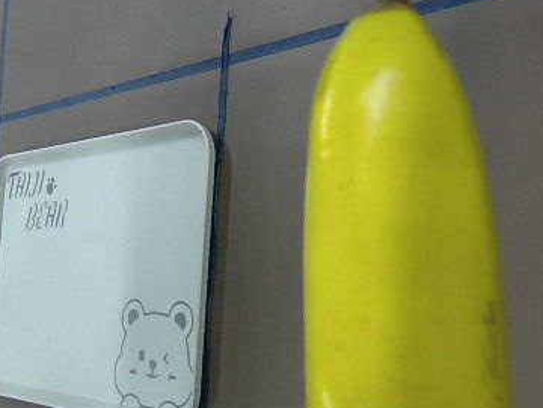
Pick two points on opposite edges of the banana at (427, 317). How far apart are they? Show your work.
True span ~ 3.9 cm
Edge pixels: (307, 321), (503, 315)
Span in pixels = sqrt((503 - 307)**2 + (321 - 315)**2) = 196 px
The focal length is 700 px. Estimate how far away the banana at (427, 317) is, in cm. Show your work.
Depth = focal length * true span / span in pixels = 700 * 3.9 / 196 = 13.9 cm
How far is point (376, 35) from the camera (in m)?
0.144
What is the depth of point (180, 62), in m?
0.633
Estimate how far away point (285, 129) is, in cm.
54.6
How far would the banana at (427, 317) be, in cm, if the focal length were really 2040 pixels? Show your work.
Depth = focal length * true span / span in pixels = 2040 * 3.9 / 196 = 40.6 cm
